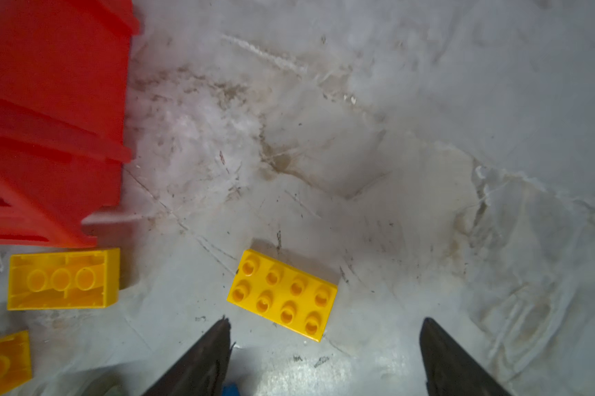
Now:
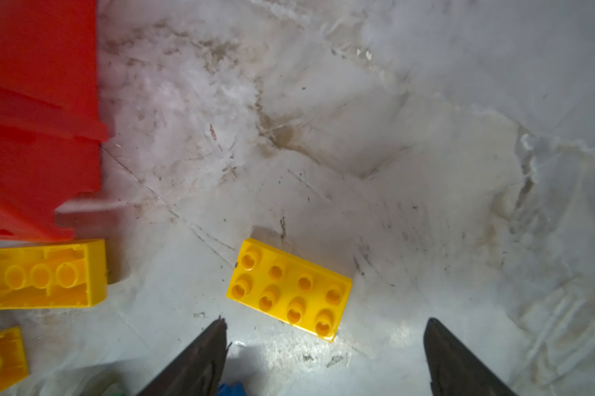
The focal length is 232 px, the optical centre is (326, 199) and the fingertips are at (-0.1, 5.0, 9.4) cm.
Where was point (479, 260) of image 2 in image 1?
[445, 270]
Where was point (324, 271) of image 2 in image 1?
[313, 278]
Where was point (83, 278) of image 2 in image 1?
[101, 281]
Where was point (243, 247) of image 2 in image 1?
[243, 256]
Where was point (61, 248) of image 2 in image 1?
[83, 254]
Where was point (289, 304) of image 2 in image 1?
[283, 307]
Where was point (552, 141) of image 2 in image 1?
[500, 172]
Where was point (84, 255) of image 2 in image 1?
[104, 260]
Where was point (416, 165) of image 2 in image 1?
[392, 189]
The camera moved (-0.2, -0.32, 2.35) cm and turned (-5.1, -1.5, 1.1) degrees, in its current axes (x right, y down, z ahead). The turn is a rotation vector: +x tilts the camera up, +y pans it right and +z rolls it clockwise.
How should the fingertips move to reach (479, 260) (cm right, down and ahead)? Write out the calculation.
Match in image 1: (445, 270)
Lens distortion: small
With the camera's turn undone = (445, 270) rotated by (5.1, 1.5, -1.1) degrees = (451, 246)
Parallax in x = 451 - 479 = -28 px
Pixels from centre = 451 - 326 = 125 px
Depth = (focal length * move right - pixels from centre * move ahead) / parallax = (232 * (-0.2) - 125 * 2.35) / (-28) = (-46.4 - 293.75) / (-28) = -340.15 / (-28) = 12.1 cm
Right of the camera ≈ 8.0 cm
Down from the camera ≈ 3.0 cm
Offset = (right, down, depth) - fingertips = (8.0, 3.0, 12.1) - (-0.1, 5.0, 9.4) = (8.1, -2.0, 2.7) cm
Is that point where the fingertips would close? no
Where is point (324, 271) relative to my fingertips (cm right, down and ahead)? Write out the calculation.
Match in image 1: (313, 278)
Lens distortion: small, but non-square pixels can throw off triangulation
Depth ≈ 12.6 cm
Right of the camera ≈ -0.1 cm
Down from the camera ≈ 3.6 cm
Offset = (right, down, depth) - fingertips = (-0.1, 3.6, 12.6) - (-0.1, 5.0, 9.4) = (0.0, -1.4, 3.2) cm
Is that point where the fingertips would close? no
